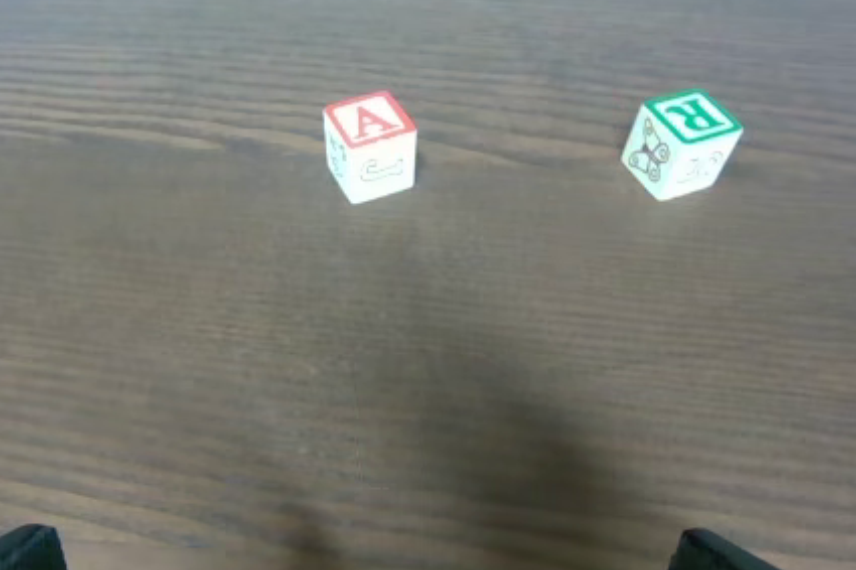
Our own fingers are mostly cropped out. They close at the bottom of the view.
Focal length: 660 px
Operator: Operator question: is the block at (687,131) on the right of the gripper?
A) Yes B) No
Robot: A)
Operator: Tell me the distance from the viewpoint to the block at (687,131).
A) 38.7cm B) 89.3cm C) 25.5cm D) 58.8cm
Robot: C)
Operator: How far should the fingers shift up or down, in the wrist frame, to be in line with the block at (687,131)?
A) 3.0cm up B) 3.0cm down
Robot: A)
